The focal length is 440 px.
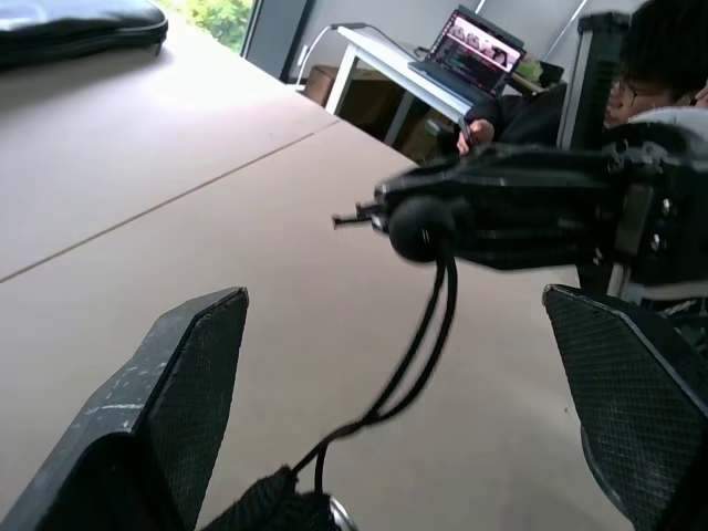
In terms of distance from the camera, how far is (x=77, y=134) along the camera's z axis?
0.326 meters

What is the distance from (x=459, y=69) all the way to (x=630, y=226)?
1615 mm

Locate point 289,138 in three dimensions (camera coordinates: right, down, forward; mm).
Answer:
(-77, -147, 497)

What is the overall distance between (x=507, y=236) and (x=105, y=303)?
202 mm

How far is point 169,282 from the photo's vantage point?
26.0 cm

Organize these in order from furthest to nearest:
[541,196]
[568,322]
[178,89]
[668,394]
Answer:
[178,89] > [541,196] > [568,322] > [668,394]

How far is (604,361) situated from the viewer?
0.259 feet

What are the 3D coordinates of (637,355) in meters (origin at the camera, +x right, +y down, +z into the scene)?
(0.044, 0.014, 0.071)

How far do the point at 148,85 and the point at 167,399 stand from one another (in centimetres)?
46.3

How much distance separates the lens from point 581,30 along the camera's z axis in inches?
5.72

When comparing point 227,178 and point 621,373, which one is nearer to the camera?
point 621,373

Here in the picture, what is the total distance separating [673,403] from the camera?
6.3 centimetres

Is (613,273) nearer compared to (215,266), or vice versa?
(613,273)

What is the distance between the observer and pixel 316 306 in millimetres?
301

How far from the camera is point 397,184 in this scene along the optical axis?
0.406 ft

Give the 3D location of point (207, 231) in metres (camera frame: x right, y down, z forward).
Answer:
(-0.106, -0.027, 0.311)

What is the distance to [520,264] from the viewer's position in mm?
140

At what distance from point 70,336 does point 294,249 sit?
0.166m

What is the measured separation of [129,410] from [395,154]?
59.6cm

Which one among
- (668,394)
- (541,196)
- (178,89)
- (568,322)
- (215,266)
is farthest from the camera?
(178,89)

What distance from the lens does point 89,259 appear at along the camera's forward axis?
0.246 metres

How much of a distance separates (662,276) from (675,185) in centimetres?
3.0
